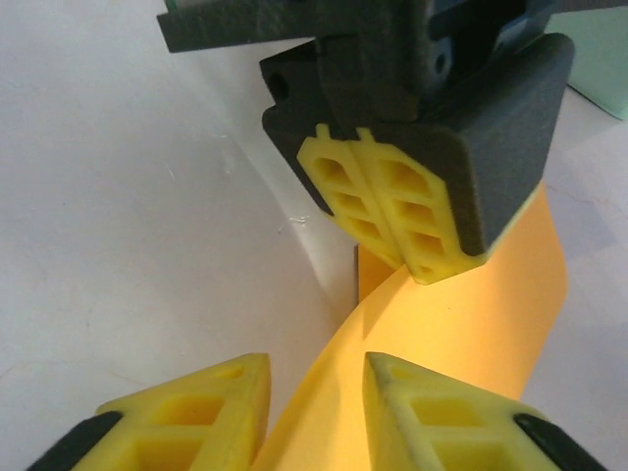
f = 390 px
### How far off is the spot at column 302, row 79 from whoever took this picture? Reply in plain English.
From the lens, the spot at column 302, row 79 is about 3.1 in away.

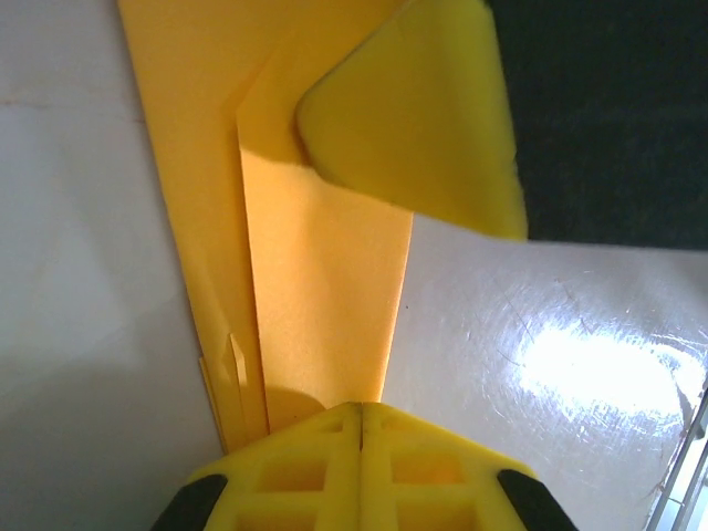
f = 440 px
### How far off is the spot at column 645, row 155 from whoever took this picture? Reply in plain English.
From the lens, the spot at column 645, row 155 is about 2.0 in away.

